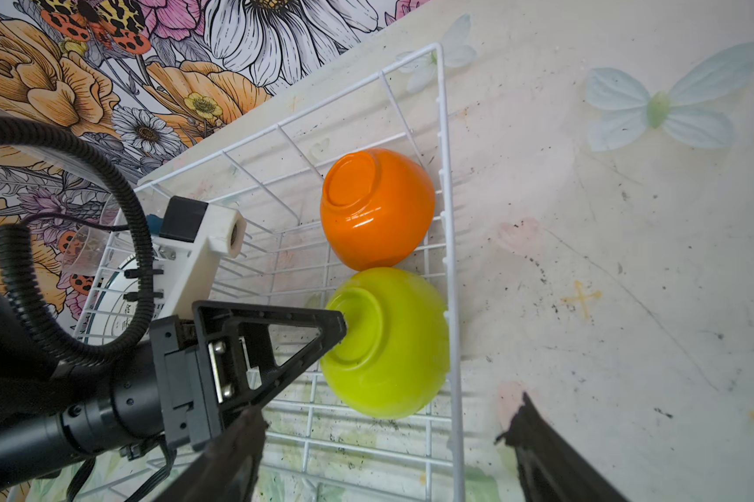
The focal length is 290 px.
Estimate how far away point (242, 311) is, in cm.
16.2
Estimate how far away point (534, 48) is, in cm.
30.6
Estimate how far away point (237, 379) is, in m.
0.15
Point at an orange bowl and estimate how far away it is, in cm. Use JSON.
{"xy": [376, 202], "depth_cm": 23.5}
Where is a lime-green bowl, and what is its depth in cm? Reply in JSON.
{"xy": [385, 369], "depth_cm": 18.5}
